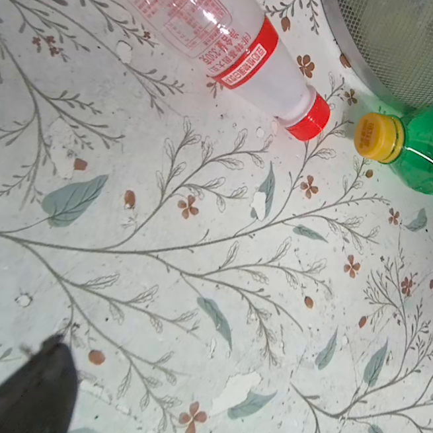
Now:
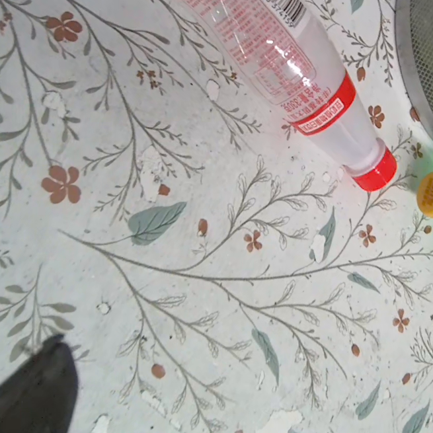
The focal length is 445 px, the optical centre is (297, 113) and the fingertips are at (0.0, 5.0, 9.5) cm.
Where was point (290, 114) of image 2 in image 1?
[211, 66]
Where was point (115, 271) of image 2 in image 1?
[32, 258]
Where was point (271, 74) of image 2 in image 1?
[183, 23]
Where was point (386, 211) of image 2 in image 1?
[325, 160]
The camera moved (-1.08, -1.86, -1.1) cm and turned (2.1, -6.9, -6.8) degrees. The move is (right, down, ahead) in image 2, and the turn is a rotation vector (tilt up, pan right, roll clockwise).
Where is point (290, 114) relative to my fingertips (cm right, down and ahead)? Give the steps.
Same point in image 1: (211, 66)
Lens distortion: small, but non-square pixels can throw off triangulation
Depth ≈ 25.0 cm
Right of the camera = (x − centre x) × depth ÷ focal length = (290 − 297) × 25.0 ÷ 445 = -0.4 cm
Down from the camera = (y − centre y) × depth ÷ focal length = (114 − 113) × 25.0 ÷ 445 = 0.1 cm
From the fingertips = (right, down, depth) − fingertips = (-0.4, 0.1, 25.0) − (0.0, 5.0, 9.5) = (-0.4, -4.9, 15.5) cm
Would closing now pinch that exact spot? no
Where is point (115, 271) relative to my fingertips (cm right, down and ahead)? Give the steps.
Same point in image 1: (32, 258)
Lens distortion: small
Corrected for the turn = (32, 258) rotated by (-2.1, 6.9, 6.8) degrees = (83, 239)
Parallax in x = 83 − 115 = -32 px
Pixels from centre = 83 − 297 = -214 px
Depth = (focal length × move right − pixels from centre × move ahead) ÷ parallax = (445 × (-1.08) − (-214) × (-1.1)) ÷ (-32) = (-480.6 − 235.4) ÷ (-32) = -716 ÷ (-32) = 22.4 cm
Right of the camera ≈ -9.1 cm
Down from the camera ≈ 7.5 cm
From the fingertips = (right, down, depth) − fingertips = (-9.1, 7.5, 22.4) − (0.0, 5.0, 9.5) = (-9.1, 2.5, 12.9) cm
Would closing now pinch that exact spot? no
